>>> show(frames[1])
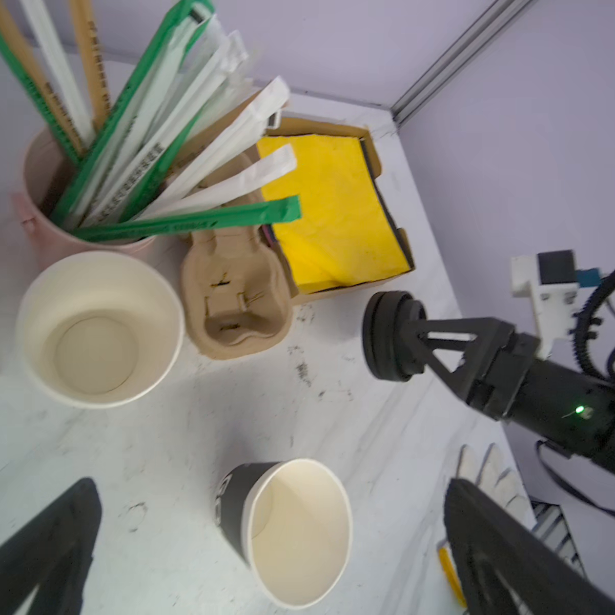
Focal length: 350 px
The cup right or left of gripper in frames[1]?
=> left
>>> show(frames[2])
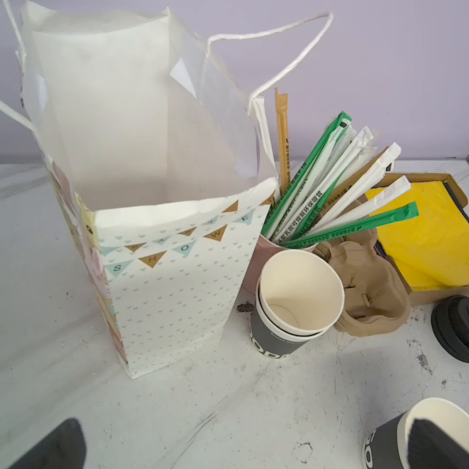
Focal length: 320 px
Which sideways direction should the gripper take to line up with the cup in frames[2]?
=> right
